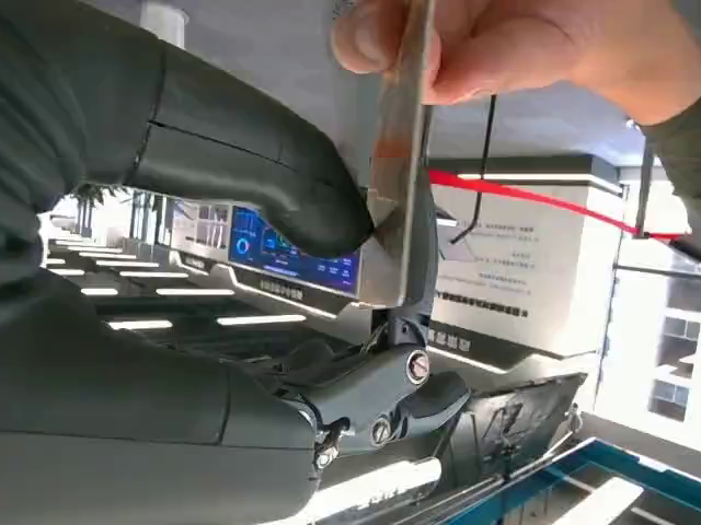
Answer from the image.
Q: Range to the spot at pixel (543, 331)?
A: 5.17 metres
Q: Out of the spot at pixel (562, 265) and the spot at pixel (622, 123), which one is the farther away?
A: the spot at pixel (562, 265)
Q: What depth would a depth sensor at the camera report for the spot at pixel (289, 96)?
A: 3.95 metres
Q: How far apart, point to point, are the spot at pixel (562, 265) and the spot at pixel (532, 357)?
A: 1.08 metres
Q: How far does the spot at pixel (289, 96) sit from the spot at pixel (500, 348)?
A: 3.63 metres
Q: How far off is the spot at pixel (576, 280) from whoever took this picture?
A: 4.98 metres
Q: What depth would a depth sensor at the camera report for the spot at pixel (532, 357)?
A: 5.23 metres
